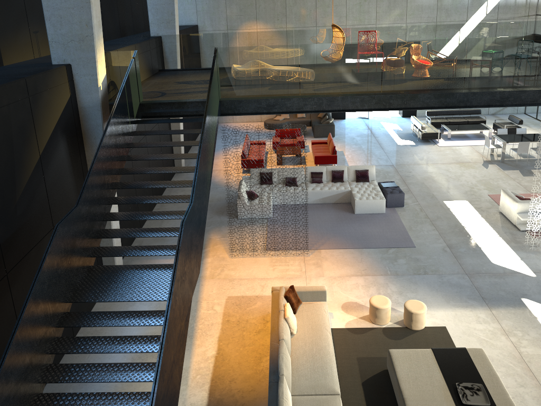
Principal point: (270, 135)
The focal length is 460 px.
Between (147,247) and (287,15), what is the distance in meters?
16.3

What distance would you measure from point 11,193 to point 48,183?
1.04 metres

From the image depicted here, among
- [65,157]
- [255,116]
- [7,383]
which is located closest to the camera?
[7,383]

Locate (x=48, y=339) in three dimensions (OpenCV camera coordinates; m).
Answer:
(-2.87, 2.63, 5.98)

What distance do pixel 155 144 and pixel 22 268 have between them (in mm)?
3256

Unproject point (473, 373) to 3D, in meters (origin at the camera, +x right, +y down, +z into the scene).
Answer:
(3.03, 3.55, 6.92)

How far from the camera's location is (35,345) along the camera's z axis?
5681mm

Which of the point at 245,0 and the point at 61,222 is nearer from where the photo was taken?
the point at 61,222

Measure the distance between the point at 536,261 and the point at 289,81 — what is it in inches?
368

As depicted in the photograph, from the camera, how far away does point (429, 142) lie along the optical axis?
1903cm

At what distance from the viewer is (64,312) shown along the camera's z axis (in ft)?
21.1

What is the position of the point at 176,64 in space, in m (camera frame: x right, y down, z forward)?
(-5.82, -4.37, 28.78)

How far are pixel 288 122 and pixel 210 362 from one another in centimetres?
1494

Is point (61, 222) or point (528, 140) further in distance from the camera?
point (528, 140)

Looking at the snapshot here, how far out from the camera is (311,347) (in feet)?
24.9

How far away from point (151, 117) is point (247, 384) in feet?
18.4

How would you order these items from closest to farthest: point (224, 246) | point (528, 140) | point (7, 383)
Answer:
point (7, 383), point (224, 246), point (528, 140)

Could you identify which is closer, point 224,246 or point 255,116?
point 224,246

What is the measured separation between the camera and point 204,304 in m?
9.41

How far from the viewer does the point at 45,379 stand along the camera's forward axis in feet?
19.0

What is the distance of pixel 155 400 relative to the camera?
15.5 feet

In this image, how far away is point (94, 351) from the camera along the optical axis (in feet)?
19.7

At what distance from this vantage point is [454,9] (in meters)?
21.5
